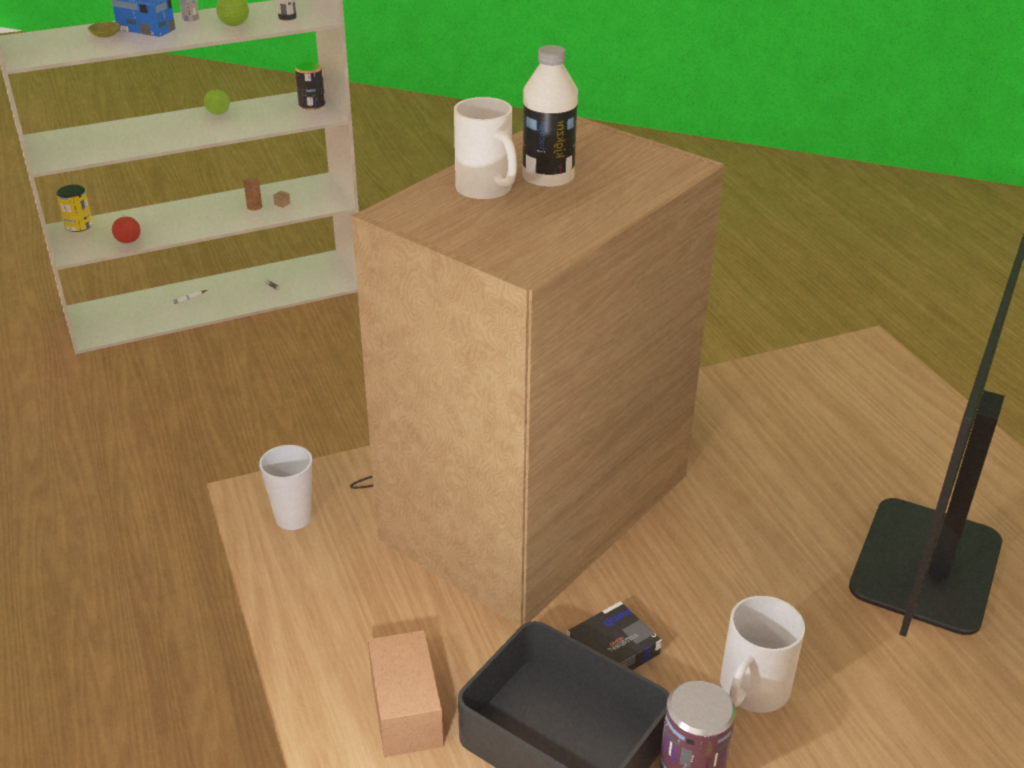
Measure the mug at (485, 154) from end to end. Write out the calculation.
Real span: about 11.9 cm
Endpoints: (484, 97), (486, 198)
Span in pixels = sqrt((486 - 484)^2 + (198 - 97)^2) = 101 px
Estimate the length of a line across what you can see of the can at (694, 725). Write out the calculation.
Real span: about 7.0 cm
Endpoints: (665, 722), (732, 730)
Span in pixels = sqrt((732 - 665)^2 + (730 - 722)^2) = 67 px
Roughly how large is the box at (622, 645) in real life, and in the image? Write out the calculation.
Real span: about 8.6 cm
Endpoints: (592, 616), (642, 663)
Span in pixels = sqrt((642 - 592)^2 + (663 - 616)^2) = 69 px
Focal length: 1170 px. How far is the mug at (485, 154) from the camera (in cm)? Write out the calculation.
Distance = focal length * real span / span in pixels = 1170 * 11.9 / 101 = 137.9 cm
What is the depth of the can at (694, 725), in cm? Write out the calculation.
Distance = focal length * real span / span in pixels = 1170 * 7.0 / 67 = 122.2 cm
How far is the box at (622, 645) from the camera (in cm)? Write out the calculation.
Distance = focal length * real span / span in pixels = 1170 * 8.6 / 69 = 145.8 cm
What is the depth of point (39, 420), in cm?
296.2
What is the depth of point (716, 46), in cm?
418.2
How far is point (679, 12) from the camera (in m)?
4.161
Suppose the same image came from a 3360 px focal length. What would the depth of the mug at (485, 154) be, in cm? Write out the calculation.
Distance = focal length * real span / span in pixels = 3360 * 11.9 / 101 = 395.9 cm
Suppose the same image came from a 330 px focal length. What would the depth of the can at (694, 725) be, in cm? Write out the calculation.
Distance = focal length * real span / span in pixels = 330 * 7.0 / 67 = 34.5 cm
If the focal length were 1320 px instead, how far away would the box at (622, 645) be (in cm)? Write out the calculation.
Distance = focal length * real span / span in pixels = 1320 * 8.6 / 69 = 164.5 cm
